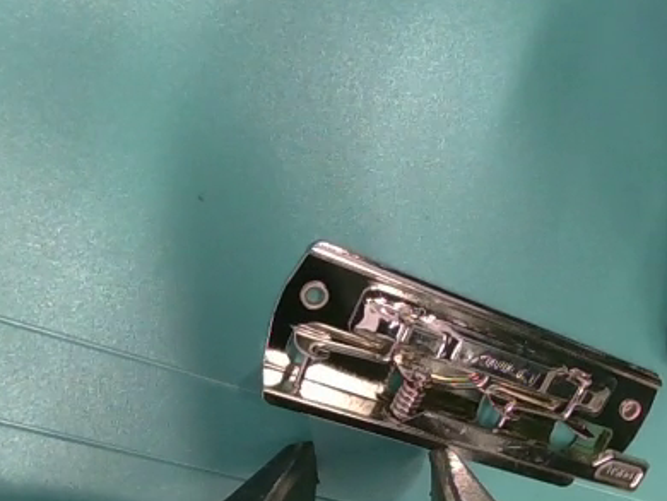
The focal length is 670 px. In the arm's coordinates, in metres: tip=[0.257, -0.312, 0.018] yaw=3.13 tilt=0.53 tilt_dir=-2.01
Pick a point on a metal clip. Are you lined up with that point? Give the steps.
Metal clip: pixel (380, 353)
Going straight down, the gripper lands at: (364, 444)
Gap right in the picture ≈ 0.004 m
Gap up in the picture ≈ 0.023 m
Picture right, in the arm's axes = (cos(yaw), sin(yaw)) = (cos(3.13), sin(3.13)) = (-1.000, 0.012)
Picture up, in the arm's axes = (-sin(yaw), cos(yaw)) = (-0.012, -1.000)
Move = gap right * picture right + gap up * picture up = 0.004 * (-1.000, 0.012) + 0.023 * (-0.012, -1.000) = (-0.004, -0.023) m
Target = tip + move = (0.257, -0.312) + (-0.004, -0.023) = (0.253, -0.335) m
Length of the move = sqrt((-0.004)^2 + (-0.023)^2) = 0.023 m
Lined up (within 0.02 m)? 0.023 >= 0.02, so no
